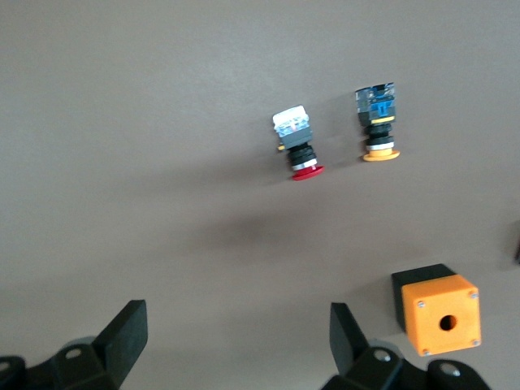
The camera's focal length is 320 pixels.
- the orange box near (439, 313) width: 0.093 m
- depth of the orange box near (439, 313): 0.355 m
